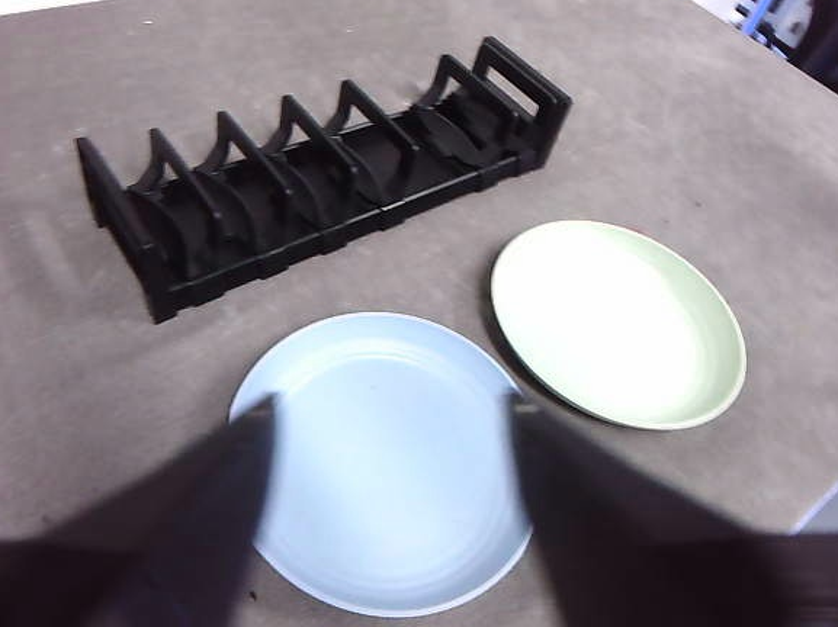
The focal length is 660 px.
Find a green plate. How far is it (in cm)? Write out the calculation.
Location: (619, 325)
Endpoints: (500, 254), (735, 395)
Apparent size = √((735 - 500)² + (395 - 254)²) = 274 px
True size ≈ 20.2 cm
Depth = focal length · true size / apparent size = 660 · 20.2 / 274 = 48.7 cm
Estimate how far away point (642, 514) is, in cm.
8.4
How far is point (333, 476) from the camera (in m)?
0.413
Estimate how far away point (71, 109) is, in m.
0.593
